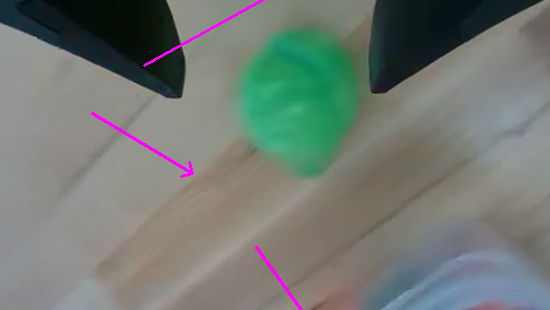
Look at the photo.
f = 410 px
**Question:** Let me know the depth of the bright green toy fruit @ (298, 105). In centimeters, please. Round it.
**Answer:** 15 centimeters

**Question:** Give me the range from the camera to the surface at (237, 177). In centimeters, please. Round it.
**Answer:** 22 centimeters

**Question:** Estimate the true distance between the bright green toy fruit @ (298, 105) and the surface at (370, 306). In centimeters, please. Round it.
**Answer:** 12 centimeters

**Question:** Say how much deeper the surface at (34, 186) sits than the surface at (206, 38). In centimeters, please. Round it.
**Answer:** 6 centimeters

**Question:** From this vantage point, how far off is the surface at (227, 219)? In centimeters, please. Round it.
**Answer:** 23 centimeters

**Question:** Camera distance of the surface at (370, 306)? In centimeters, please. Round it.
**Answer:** 21 centimeters

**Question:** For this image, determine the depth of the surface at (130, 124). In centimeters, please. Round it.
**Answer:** 23 centimeters

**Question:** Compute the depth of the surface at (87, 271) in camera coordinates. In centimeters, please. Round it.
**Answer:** 27 centimeters

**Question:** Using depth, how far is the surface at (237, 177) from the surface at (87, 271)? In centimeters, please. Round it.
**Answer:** 13 centimeters

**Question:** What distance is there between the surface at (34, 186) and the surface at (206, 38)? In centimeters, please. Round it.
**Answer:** 15 centimeters

